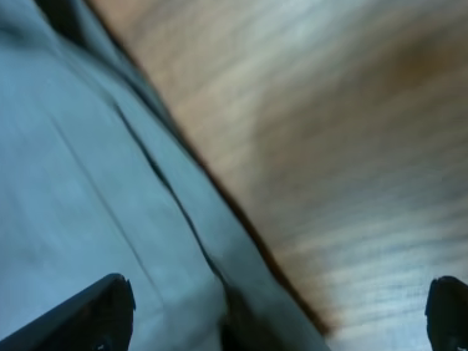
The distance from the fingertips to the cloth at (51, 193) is 0.154 metres.
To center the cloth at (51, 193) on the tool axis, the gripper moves 0.113 metres to the left and 0.031 metres down.
